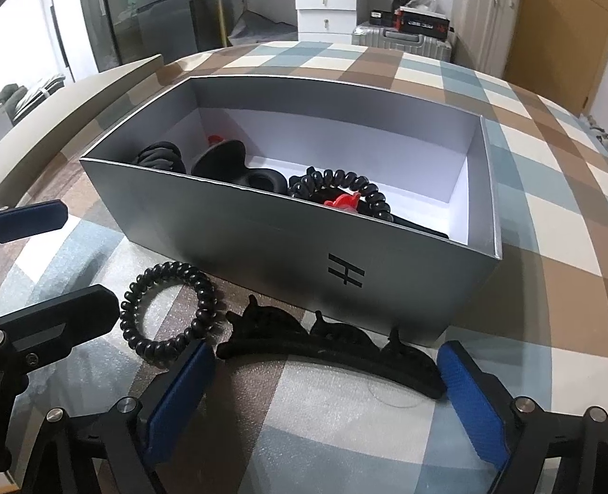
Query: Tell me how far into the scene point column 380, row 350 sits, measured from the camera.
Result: Around 10.5 cm
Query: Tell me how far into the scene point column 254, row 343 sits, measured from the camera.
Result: Around 11.1 cm
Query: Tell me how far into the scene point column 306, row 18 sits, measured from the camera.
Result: Around 127.0 cm
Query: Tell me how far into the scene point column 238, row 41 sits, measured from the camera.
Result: Around 152.5 cm
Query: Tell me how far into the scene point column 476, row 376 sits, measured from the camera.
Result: Around 7.4 cm
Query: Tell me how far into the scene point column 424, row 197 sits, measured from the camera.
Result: Around 16.6 cm
